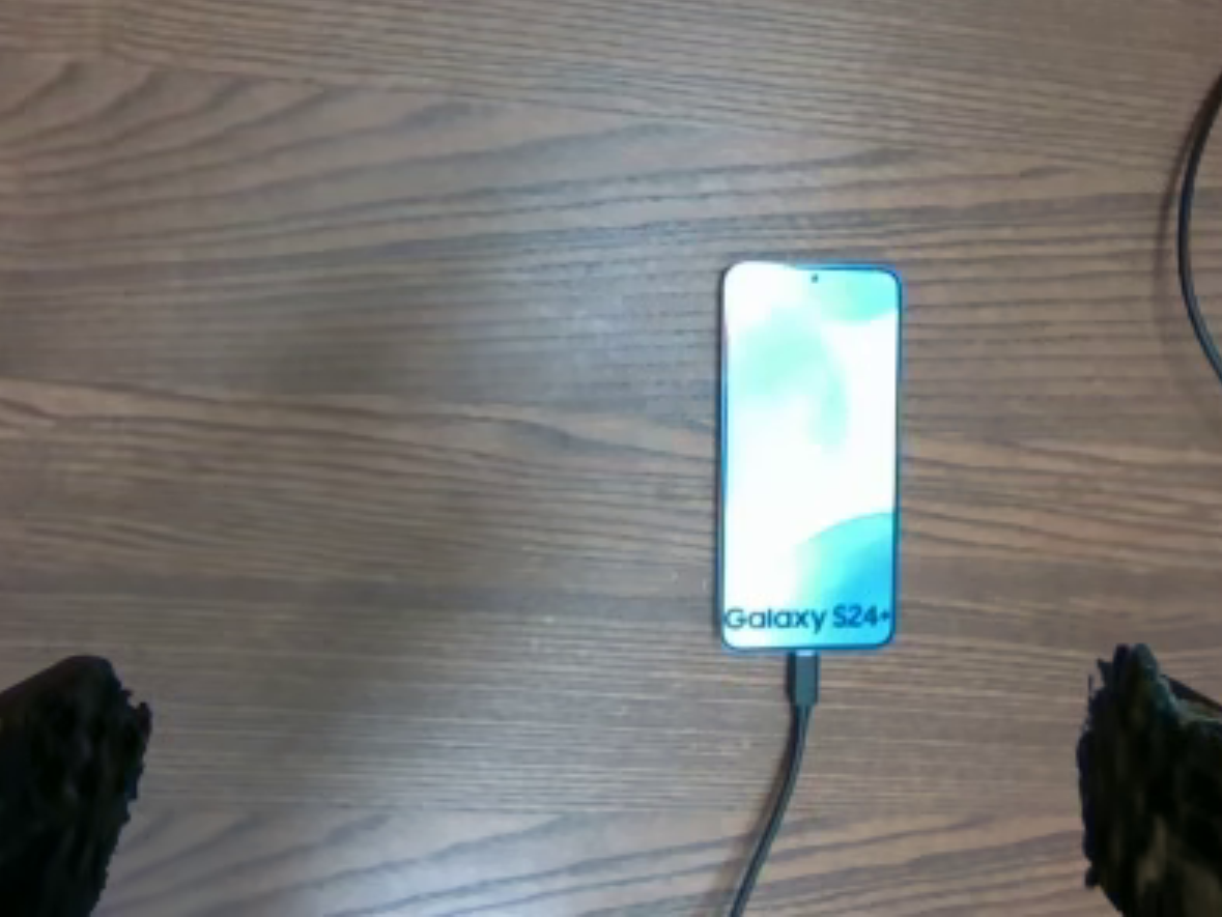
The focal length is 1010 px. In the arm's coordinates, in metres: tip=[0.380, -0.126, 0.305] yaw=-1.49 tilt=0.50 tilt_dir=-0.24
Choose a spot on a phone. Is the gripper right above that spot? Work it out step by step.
Phone: at (813, 315)
Spot straight below the gripper: (489, 455)
Error right in the picture: about 0.130 m
Error up in the picture: about 0.058 m
Picture right, in the arm's axes = (cos(yaw), sin(yaw)) = (cos(-1.49), sin(-1.49)) = (0.081, -0.997)
Picture up, in the arm's axes = (-sin(yaw), cos(yaw)) = (0.997, 0.081)
Move = error right * picture right + error up * picture up = 0.130 * (0.081, -0.997) + 0.058 * (0.997, 0.081) = (0.068, -0.125) m
New position = tip + move = (0.380, -0.126) + (0.068, -0.125) = (0.448, -0.251) m
Distance to move = sqrt(0.068^2 + (-0.125)^2) = 0.142 m
Lined up (within 0.02 m)? 0.142 >= 0.02, so no
